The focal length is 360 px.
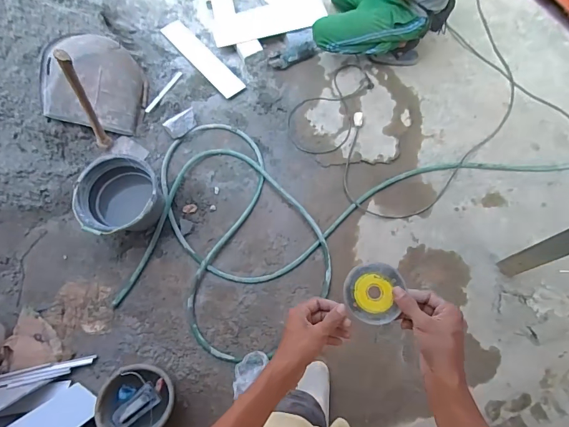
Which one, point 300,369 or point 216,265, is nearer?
point 300,369

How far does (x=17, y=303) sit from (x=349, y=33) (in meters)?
1.767

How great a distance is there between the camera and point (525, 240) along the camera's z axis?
4.925 feet

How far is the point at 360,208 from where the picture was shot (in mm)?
1571

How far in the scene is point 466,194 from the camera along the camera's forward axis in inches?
61.52

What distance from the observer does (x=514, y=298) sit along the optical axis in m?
1.405

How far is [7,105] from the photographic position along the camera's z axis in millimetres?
1455

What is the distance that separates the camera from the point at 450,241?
4.946ft

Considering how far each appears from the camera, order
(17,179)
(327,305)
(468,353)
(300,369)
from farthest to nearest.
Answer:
(17,179) > (468,353) > (327,305) > (300,369)

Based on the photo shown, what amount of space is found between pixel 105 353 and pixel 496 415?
1.435 metres

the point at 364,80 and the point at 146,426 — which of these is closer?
the point at 146,426

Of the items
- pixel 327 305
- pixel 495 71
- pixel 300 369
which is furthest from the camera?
pixel 495 71

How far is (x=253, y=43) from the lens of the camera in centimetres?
178.3

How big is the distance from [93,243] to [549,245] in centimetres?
173.5

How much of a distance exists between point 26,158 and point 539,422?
2183 millimetres

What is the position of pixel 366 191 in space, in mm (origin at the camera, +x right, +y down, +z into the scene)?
(363, -95, 1594)

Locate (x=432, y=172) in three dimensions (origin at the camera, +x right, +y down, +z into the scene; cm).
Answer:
(66.4, -18.3, 160.8)

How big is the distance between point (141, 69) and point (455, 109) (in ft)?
4.863

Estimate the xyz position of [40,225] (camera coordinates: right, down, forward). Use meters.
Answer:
(-0.991, 0.047, 1.531)

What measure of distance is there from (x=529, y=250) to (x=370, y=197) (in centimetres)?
63.2

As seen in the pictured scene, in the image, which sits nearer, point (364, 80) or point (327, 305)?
point (327, 305)

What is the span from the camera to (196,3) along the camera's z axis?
6.364 feet

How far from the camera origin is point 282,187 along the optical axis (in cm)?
160.9
